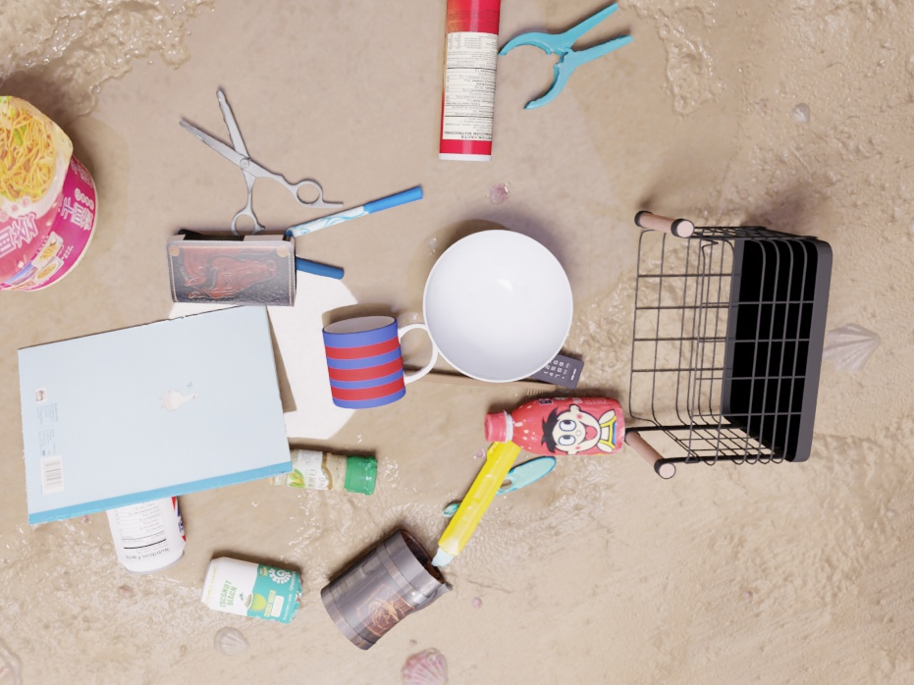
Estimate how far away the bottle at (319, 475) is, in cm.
93.5
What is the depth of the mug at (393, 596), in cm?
96.4
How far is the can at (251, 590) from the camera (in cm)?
95.4
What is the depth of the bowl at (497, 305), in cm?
88.4
